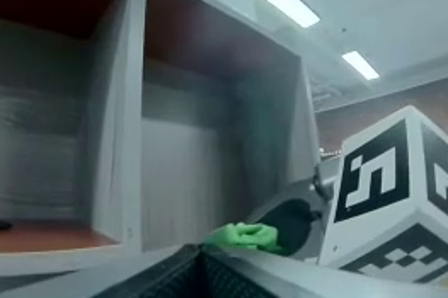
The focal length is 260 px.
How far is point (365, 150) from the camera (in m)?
0.14
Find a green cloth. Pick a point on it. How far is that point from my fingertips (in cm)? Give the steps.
Where the fingertips would meet: pixel (206, 240), depth ≈ 11.0 cm
Green cloth: pixel (241, 237), depth ≈ 21.0 cm
Forward = object depth − fingertip depth = 21.0 − 11.0 = 10.0 cm
Right of the fingertips ≈ 3.7 cm
Down from the fingertips ≈ 4.7 cm
Total distance = √(forward² + right² + down²) = √(10.0² + 3.7² + 4.7²) = 11.7 cm
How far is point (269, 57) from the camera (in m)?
0.34
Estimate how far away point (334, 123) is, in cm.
497.4
